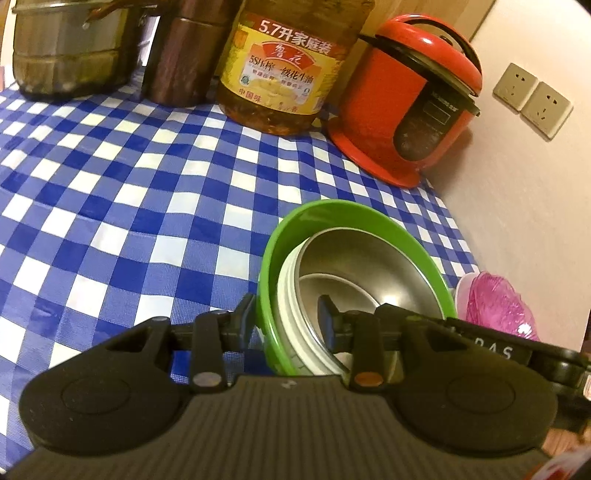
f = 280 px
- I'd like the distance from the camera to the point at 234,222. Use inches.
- approx. 10.1 in
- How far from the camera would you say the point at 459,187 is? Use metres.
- approx. 0.472 m
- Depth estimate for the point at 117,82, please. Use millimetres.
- approx. 327 mm
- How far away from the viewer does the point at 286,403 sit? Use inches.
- approx. 2.1 in
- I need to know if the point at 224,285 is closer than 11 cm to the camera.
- no
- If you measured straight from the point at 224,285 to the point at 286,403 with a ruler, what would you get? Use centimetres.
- approx. 16.5 cm
